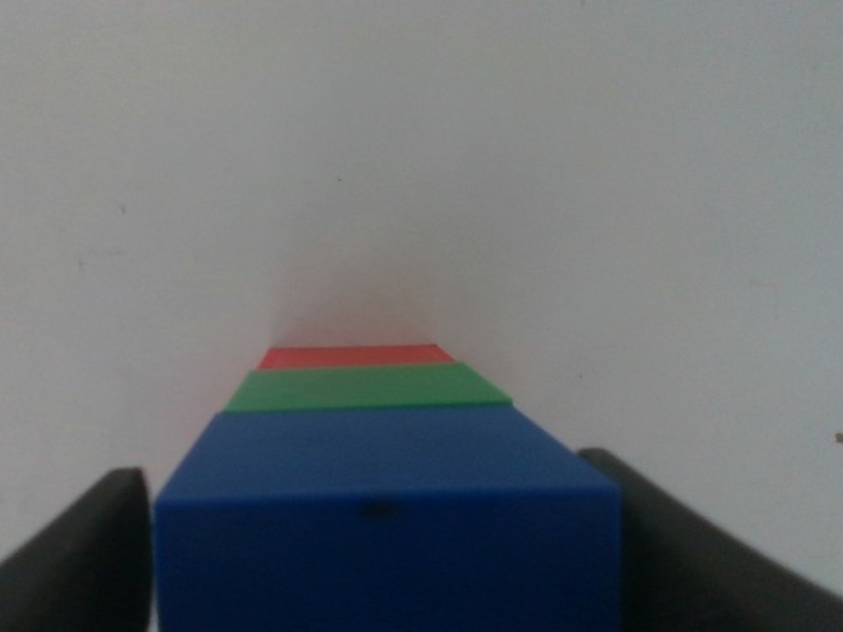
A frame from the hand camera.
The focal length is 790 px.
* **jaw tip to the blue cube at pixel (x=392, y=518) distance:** 1.2 inches
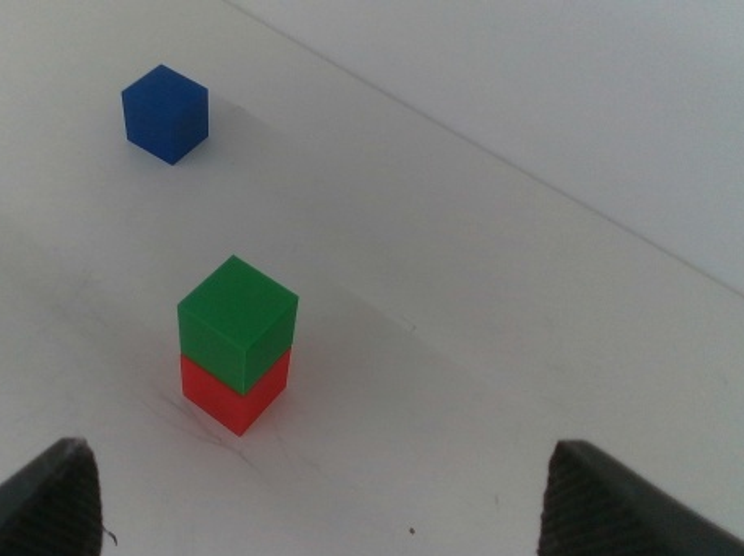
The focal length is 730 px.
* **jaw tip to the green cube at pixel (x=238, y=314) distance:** 11.3 inches
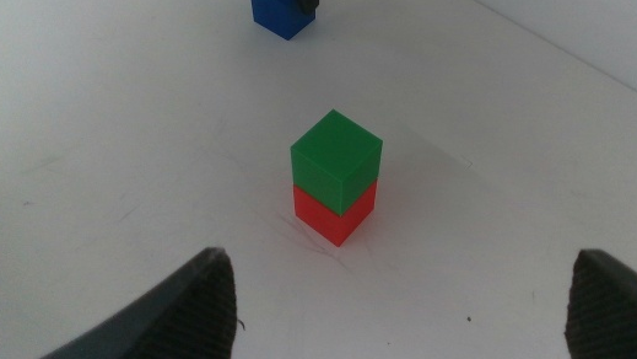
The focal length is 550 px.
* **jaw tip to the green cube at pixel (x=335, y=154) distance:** 11.3 inches
